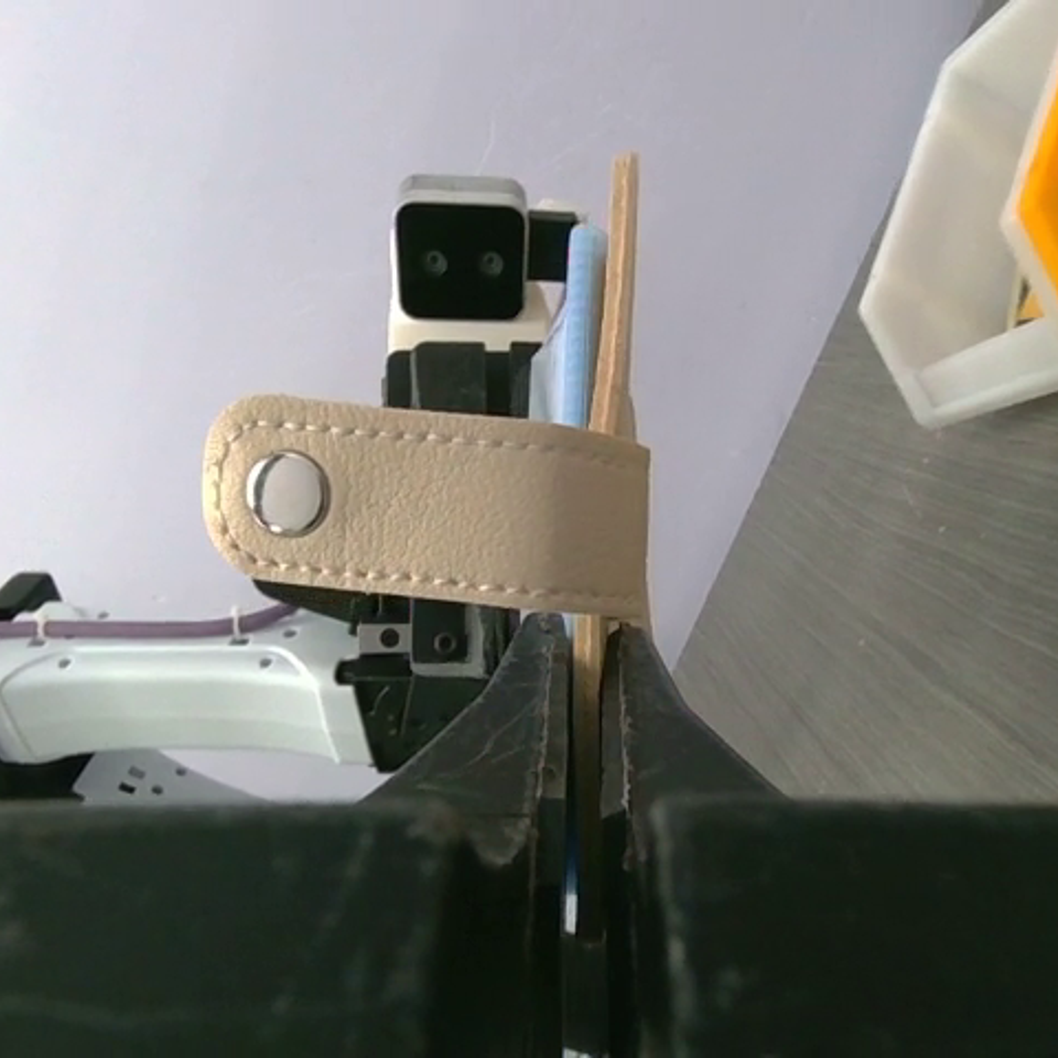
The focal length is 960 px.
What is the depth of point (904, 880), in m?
0.032
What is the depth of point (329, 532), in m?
0.105
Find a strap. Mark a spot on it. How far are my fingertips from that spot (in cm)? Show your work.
Where the fingertips would meet: at (591, 639), depth ~ 14.9 cm
Strap: at (466, 508), depth ~ 10.5 cm
Forward = object depth - fingertip depth = 10.5 - 14.9 = -4.4 cm
Right of the fingertips ~ -1.3 cm
Down from the fingertips ~ -1.9 cm
Straight-line distance = sqrt(forward**2 + right**2 + down**2) = sqrt((-4.4)**2 + (-1.3)**2 + (-1.9)**2) = 5.0 cm
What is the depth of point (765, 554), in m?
0.672
